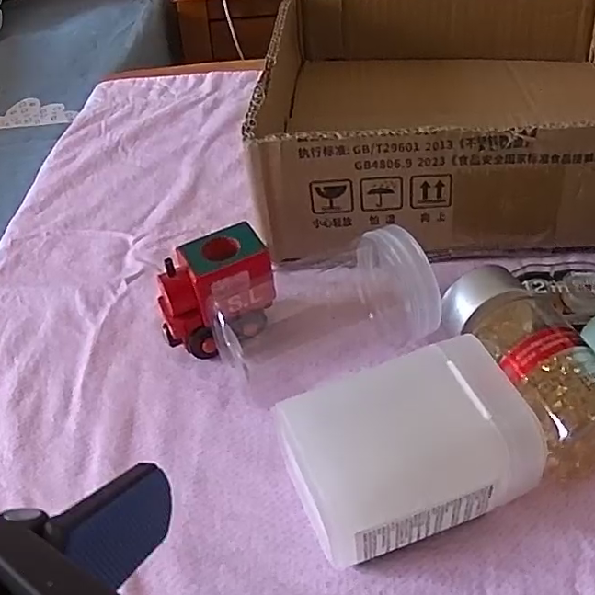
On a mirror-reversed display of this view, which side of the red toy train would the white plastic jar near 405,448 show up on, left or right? Left.
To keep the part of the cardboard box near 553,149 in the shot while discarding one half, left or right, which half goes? Left.
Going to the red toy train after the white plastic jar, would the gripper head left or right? Left.
